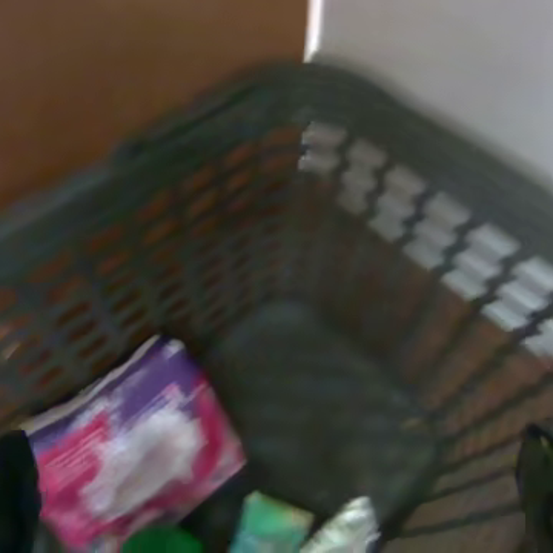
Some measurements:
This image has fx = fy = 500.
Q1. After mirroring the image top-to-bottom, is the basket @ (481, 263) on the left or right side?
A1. right

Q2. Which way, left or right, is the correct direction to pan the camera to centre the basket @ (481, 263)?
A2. right

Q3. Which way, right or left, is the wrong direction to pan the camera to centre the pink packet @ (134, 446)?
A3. right

